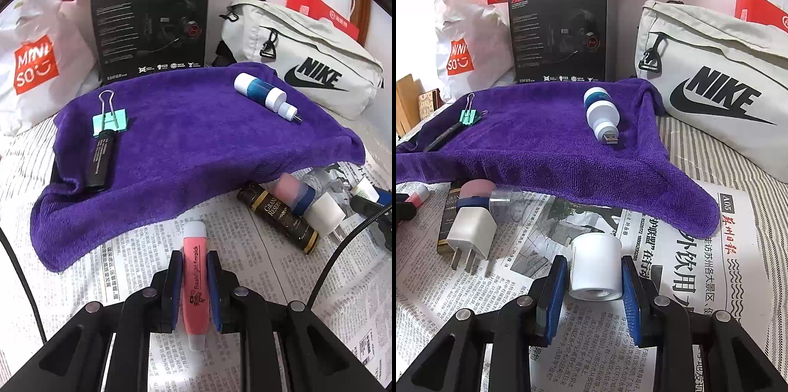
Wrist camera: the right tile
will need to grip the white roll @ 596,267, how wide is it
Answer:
1.1 in.
